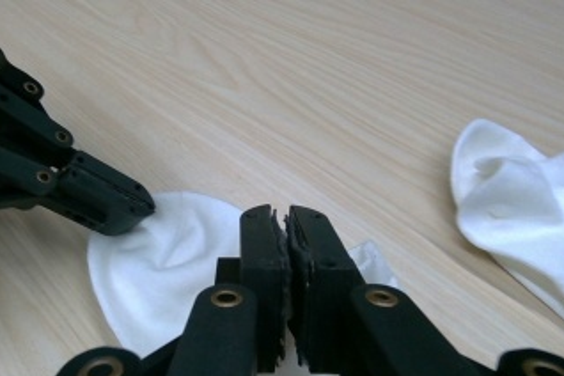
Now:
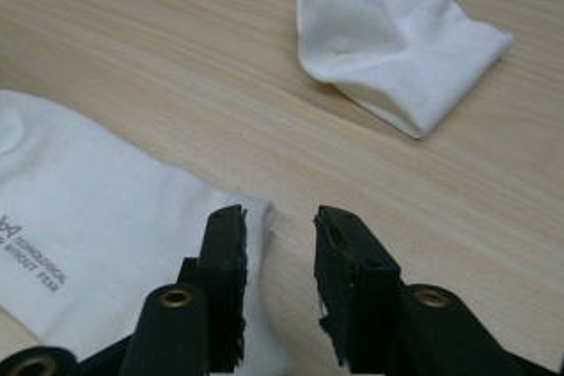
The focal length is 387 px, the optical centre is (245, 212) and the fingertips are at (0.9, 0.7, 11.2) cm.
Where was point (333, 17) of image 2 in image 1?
[502, 189]
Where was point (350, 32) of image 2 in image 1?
[513, 203]
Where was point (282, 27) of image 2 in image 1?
[424, 166]
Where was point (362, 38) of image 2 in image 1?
[523, 208]
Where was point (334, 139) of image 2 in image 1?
[486, 310]
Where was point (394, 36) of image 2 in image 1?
[554, 210]
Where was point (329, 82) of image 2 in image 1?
[484, 249]
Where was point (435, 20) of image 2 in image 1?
out of view
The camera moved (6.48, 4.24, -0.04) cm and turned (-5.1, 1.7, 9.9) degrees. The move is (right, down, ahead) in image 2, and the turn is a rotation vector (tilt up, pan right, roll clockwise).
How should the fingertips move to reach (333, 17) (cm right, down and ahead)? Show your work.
In image 1: (502, 189)
Lens distortion: small
Corrected for the turn = (502, 189) rotated by (5.1, -1.7, -9.9) degrees = (479, 112)
Parallax in x = 479 - 333 = 146 px
Pixels from centre = 479 - 245 = 234 px
Depth = (focal length * move right - pixels from centre * move ahead) / parallax = (387 * 6.48 - 234 * (-0.04)) / 146 = (2507.76 - (-9.36)) / 146 = 2517.12 / 146 = 17.2 cm
Right of the camera = (x - centre x) * depth / focal length = (333 - 245) * 17.2 / 387 = 3.9 cm
Down from the camera = (y - centre y) * depth / focal length = (17 - 212) * 17.2 / 387 = -8.7 cm
Offset = (right, down, depth) - fingertips = (3.9, -8.7, 17.2) - (0.9, 0.7, 11.2) = (3.0, -9.4, 6.0) cm
Between the fingers? no
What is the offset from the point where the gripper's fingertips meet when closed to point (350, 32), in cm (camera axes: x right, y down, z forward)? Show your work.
In image 1: (513, 203)
Lens distortion: small
Corrected for the turn = (513, 203) rotated by (5.1, -1.7, -9.9) degrees = (491, 124)
Parallax in x = 491 - 350 = 141 px
Pixels from centre = 491 - 245 = 246 px
Depth = (focal length * move right - pixels from centre * move ahead) / parallax = (387 * 6.48 - 246 * (-0.04)) / 141 = (2507.76 - (-9.84)) / 141 = 2517.6 / 141 = 17.9 cm
Right of the camera = (x - centre x) * depth / focal length = (350 - 245) * 17.9 / 387 = 4.9 cm
Down from the camera = (y - centre y) * depth / focal length = (32 - 212) * 17.9 / 387 = -8.3 cm
Offset = (right, down, depth) - fingertips = (4.9, -8.3, 17.9) - (0.9, 0.7, 11.2) = (4.0, -9.0, 6.7) cm
Between the fingers? no
